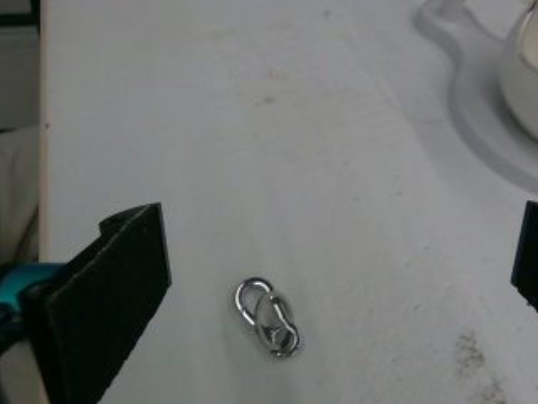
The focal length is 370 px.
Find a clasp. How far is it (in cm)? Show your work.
Pixel: (268, 317)
Opposite edges: (241, 281), (296, 349)
Span in pixels = √((296 − 241)² + (349 − 281)²) = 87 px
Physical span ≈ 4.9 cm
Distance = focal length × physical span ÷ span in pixels = 370 × 4.9 ÷ 87 = 20.8 cm
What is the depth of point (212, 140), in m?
0.271
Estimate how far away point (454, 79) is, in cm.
32.6
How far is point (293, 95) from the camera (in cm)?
30.6
